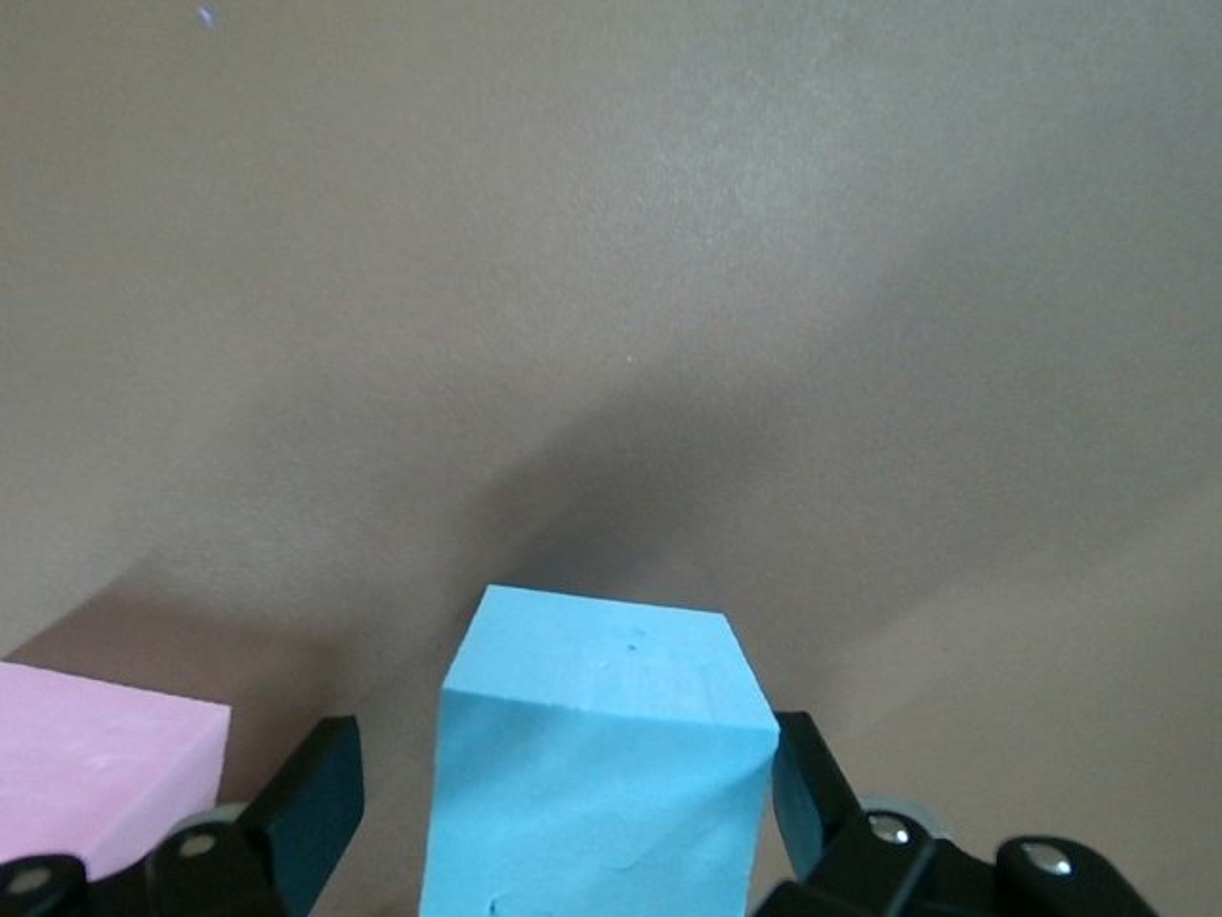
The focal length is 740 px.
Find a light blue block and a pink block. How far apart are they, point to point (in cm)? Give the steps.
Light blue block: pixel (608, 730), depth ≈ 13.1 cm
Pink block: pixel (107, 765), depth ≈ 15.9 cm
Gap in the image plane ≈ 11.0 cm
Depth gap = 15.9 − 13.1 = 2.8 cm
Distance = √(gap in the image plane² + depth gap²) = √(11.0² + 2.8²) = 11.4 cm
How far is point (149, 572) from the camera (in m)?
0.184
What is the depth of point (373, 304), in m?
0.175
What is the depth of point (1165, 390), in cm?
18.3
